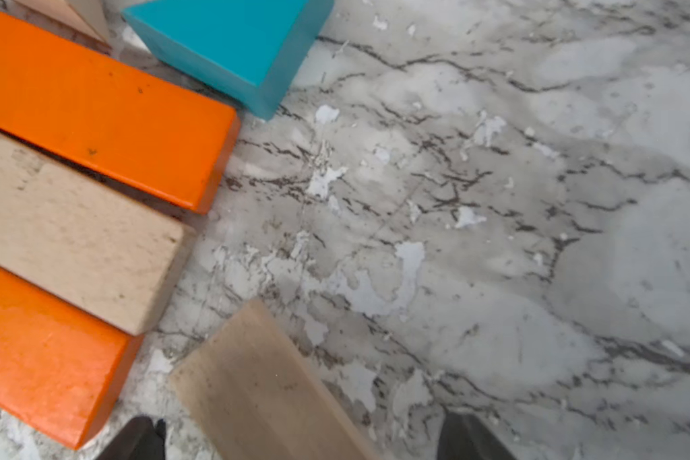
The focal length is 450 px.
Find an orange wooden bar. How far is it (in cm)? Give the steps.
Position in the image: (109, 116)
Endpoints: (58, 155), (100, 54)
Apparent span = √((100 - 58)² + (155 - 54)²) = 109 px
Actual span ≈ 2.8 cm
Distance = focal length × actual span / apparent span = 450 × 2.8 / 109 = 11.6 cm
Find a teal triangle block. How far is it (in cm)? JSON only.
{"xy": [235, 29], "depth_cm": 10.9}
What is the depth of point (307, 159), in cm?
13.3
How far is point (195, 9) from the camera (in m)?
0.110
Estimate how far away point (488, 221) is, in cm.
13.0
